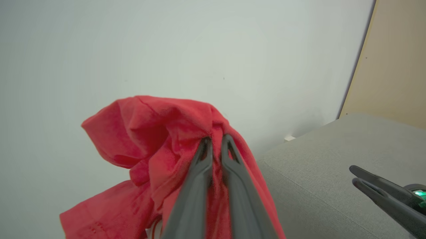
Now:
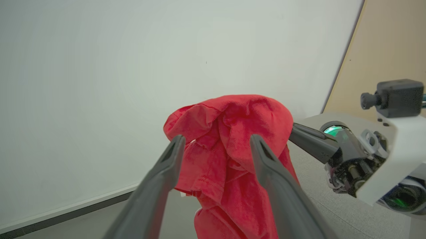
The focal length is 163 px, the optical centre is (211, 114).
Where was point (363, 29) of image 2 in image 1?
[379, 29]
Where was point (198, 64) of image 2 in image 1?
[216, 79]
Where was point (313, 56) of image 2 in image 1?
[327, 60]
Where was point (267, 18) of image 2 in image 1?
[282, 26]
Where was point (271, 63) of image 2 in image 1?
[287, 71]
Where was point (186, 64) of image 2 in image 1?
[204, 81]
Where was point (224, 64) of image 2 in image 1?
[241, 77]
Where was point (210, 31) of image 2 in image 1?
[228, 45]
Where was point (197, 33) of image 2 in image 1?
[214, 49]
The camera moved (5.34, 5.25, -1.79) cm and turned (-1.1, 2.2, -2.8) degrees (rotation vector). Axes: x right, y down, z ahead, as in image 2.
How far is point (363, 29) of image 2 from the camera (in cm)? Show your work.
In image 1: (379, 29)
Lens distortion: too large to triangulate
Depth by eye ≈ 101.0 cm
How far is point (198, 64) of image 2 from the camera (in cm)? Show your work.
In image 1: (216, 79)
Lens distortion: small
Corrected for the turn = (216, 79) rotated by (1.1, -2.2, 2.8) degrees = (212, 76)
Shift in x = 212 - 198 = 14 px
Pixels from centre = 212 - 211 = 1 px
Depth = (focal length × move right - pixels from centre × move ahead) / shift = (163 × 5.34 - 1 × (-1.79)) / 14 = (870.42 - (-1.79)) / 14 = 872.21 / 14 = 62.3 cm
